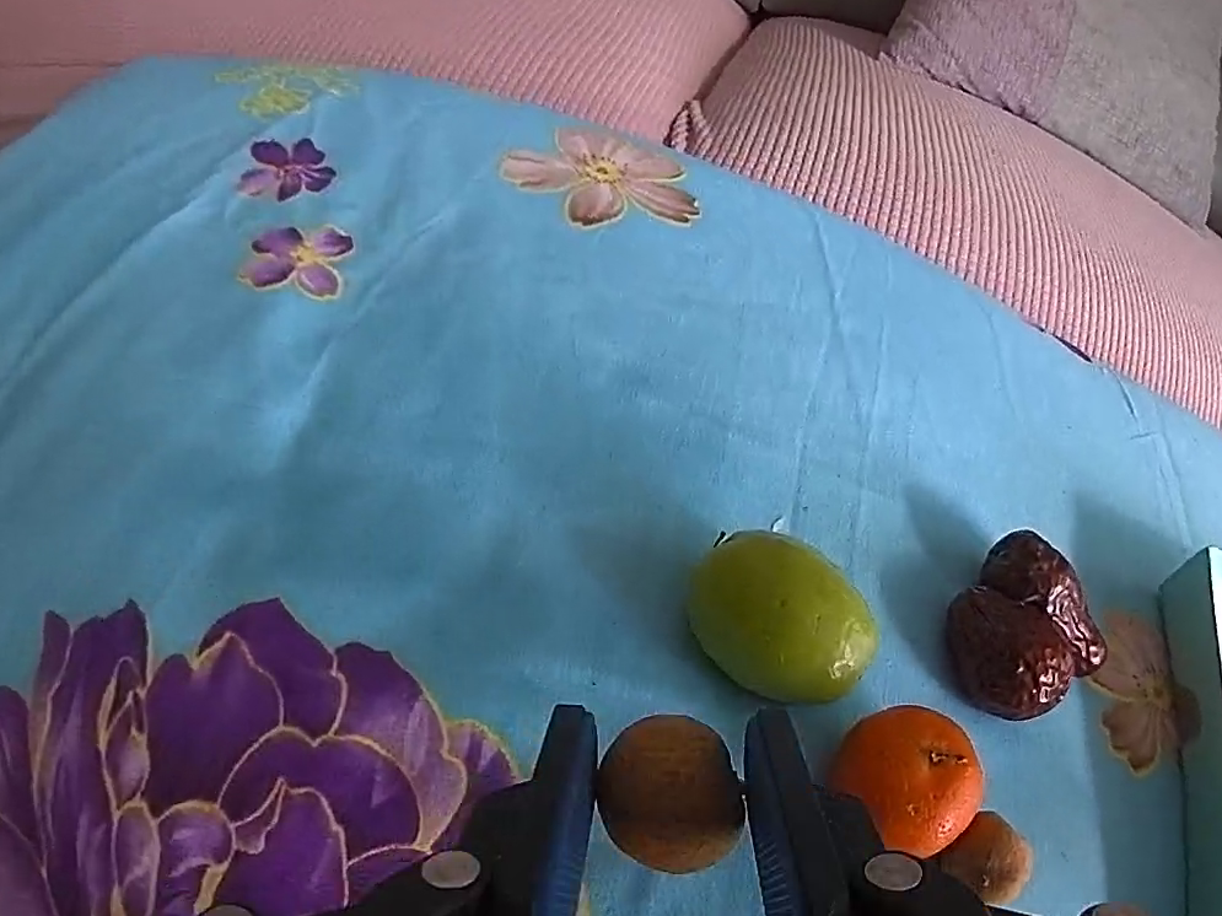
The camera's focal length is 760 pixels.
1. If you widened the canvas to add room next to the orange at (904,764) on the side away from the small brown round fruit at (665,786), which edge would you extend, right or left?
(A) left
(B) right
B
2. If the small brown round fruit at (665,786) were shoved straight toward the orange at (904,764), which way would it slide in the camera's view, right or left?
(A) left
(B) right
B
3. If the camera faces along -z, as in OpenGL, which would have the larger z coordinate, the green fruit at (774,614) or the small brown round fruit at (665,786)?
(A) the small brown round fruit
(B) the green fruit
A
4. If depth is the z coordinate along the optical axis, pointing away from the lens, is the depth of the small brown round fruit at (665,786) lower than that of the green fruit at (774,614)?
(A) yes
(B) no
A
